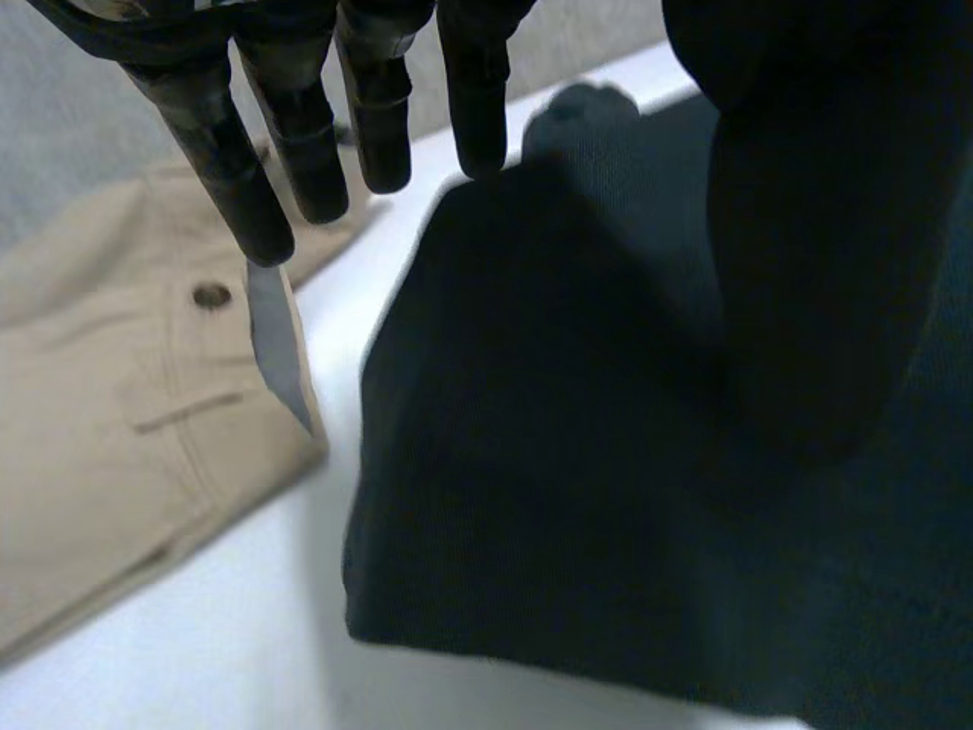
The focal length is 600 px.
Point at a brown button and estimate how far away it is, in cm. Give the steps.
Location: (210, 295)
Opposite edges: (193, 295), (231, 295)
Size in the image = 231 - 193 = 38 px
Real size: about 1.8 cm
Distance from the camera = focal length * real size / size in the image = 600 * 1.8 / 38 = 28.4 cm
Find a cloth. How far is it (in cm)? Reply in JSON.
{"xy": [160, 406], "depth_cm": 25.1}
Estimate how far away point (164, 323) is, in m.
0.289
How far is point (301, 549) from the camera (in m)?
0.197
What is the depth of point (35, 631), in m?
0.192
